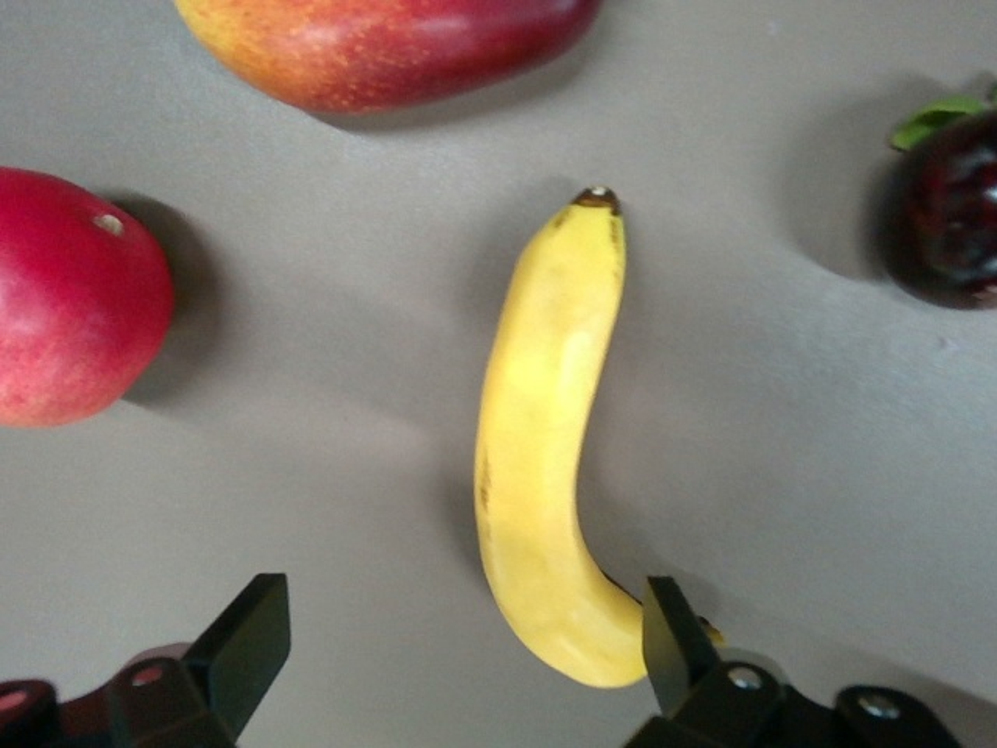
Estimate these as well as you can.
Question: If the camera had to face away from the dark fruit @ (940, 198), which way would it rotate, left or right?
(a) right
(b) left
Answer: b

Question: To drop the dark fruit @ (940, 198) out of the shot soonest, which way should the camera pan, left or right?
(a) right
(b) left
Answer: b

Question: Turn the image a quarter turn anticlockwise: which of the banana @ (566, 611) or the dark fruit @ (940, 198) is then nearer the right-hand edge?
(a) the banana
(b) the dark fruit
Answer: a

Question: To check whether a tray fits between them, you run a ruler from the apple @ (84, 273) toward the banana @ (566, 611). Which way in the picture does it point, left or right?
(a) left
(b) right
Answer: b

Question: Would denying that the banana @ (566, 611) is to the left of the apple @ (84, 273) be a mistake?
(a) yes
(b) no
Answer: b

